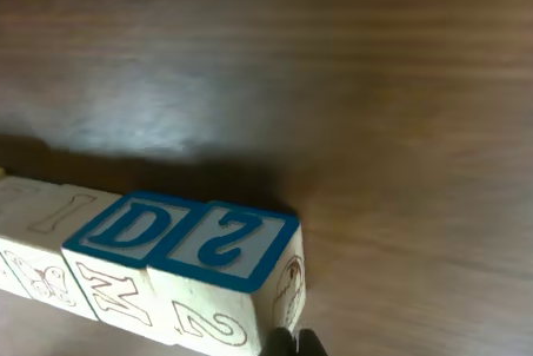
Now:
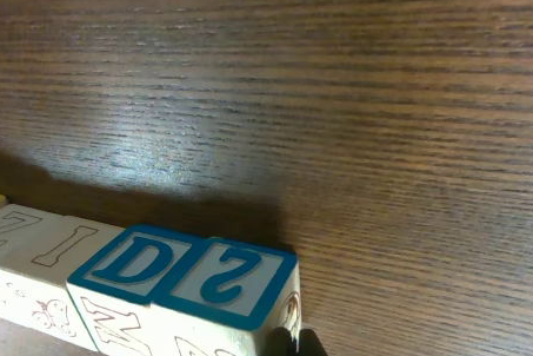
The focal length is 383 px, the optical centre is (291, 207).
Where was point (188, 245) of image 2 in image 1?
[187, 210]
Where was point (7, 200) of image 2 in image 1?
[5, 173]
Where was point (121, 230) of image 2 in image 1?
[119, 197]
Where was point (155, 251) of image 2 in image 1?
[153, 216]
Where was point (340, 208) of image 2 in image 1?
[345, 169]
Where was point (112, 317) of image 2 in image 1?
[109, 283]
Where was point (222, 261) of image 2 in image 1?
[222, 224]
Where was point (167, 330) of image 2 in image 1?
[165, 295]
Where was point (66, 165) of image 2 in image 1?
[65, 135]
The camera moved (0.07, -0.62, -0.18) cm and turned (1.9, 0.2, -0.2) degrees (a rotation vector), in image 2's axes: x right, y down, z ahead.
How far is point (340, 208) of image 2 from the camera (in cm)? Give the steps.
Match in image 1: (345, 169)
Lens distortion: small
Without the rotation = (345, 169) rotated by (-1.9, -0.2, 0.2) degrees = (344, 182)
Shift in y = 182 − 208 = -26 px
Pixels from centre = 182 − 207 = -25 px
Depth = (focal length × move down − pixels from centre × move ahead) / shift = (383 × (-0.62) − (-25) × (-0.18)) / (-26) = (-237.46 − 4.5) / (-26) = -241.96 / (-26) = 9.3 cm
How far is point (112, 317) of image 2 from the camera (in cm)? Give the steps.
Match in image 1: (109, 283)
Lens distortion: small
Without the rotation = (109, 283) rotated by (-1.9, -0.2, 0.2) degrees = (106, 296)
Shift in y = 296 − 317 = -21 px
Pixels from centre = 296 − 207 = 89 px
Depth = (focal length × move down − pixels from centre × move ahead) / shift = (383 × (-0.62) − 89 × (-0.18)) / (-21) = (-237.46 − (-16.02)) / (-21) = -221.44 / (-21) = 10.5 cm
